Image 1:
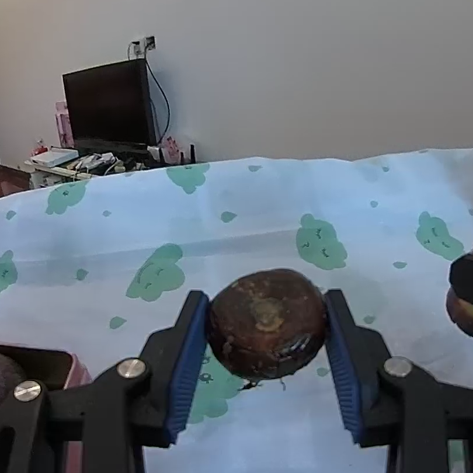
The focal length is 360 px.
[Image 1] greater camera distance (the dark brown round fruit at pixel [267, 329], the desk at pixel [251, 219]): The desk.
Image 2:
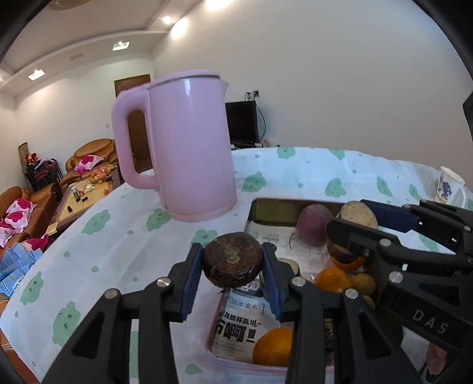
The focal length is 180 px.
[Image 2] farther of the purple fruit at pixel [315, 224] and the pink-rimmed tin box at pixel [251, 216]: The pink-rimmed tin box.
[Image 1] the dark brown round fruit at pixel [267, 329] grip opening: 1.5 inches.
